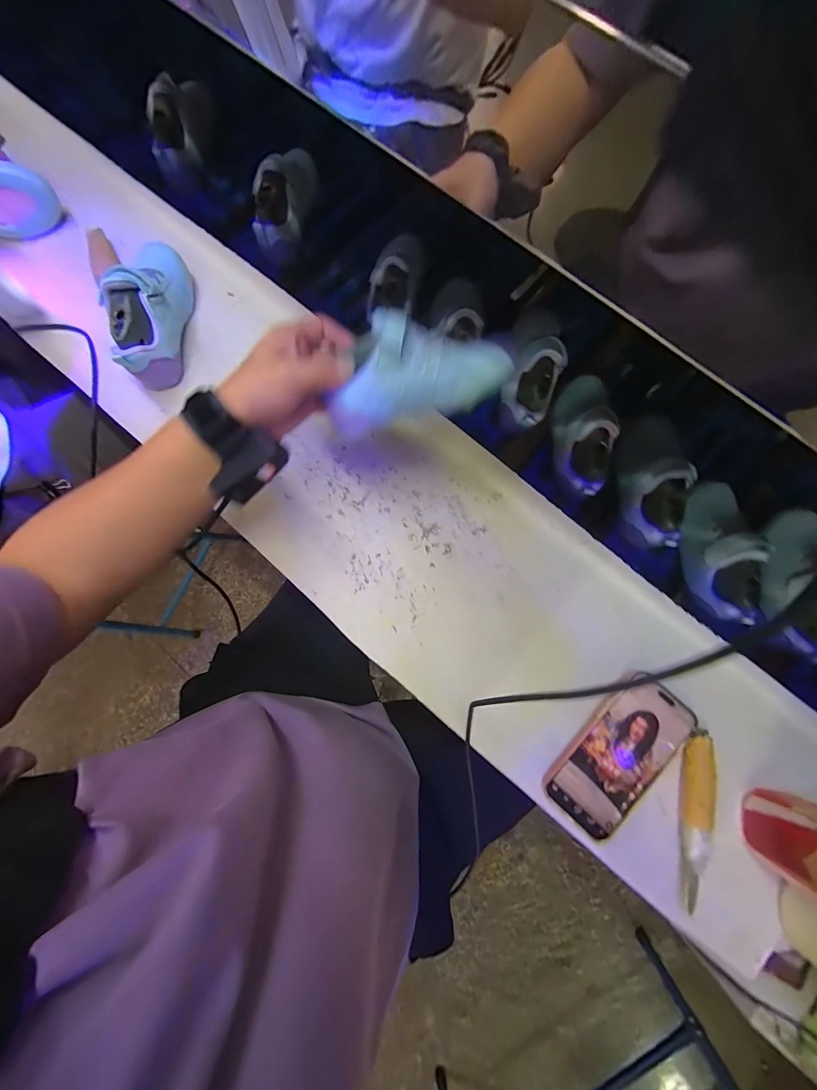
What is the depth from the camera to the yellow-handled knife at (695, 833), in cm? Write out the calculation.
Edge pixels: (701, 729), (691, 914)
Actual size parallel to the image plane ≈ 17.9 cm
Size in pixels = sqrt((701 - 691)^2 + (914 - 729)^2) = 185 px
Focal length ≈ 360 px
Distance from the camera = focal length * actual size / size in pixels = 360 * 17.9 / 185 = 34.8 cm
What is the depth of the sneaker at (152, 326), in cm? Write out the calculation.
Edge pixels: (145, 245), (175, 386)
Actual size parallel to the image plane ≈ 16.7 cm
Size in pixels = sqrt((175 - 145)^2 + (386 - 245)^2) = 144 px
Distance from the camera = focal length * actual size / size in pixels = 360 * 16.7 / 144 = 41.8 cm
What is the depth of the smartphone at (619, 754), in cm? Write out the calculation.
Edge pixels: (668, 691), (568, 815)
Actual size parallel to the image plane ≈ 16.2 cm
Size in pixels = sqrt((668 - 568)^2 + (815 - 691)^2) = 159 px
Distance from the camera = focal length * actual size / size in pixels = 360 * 16.2 / 159 = 36.7 cm
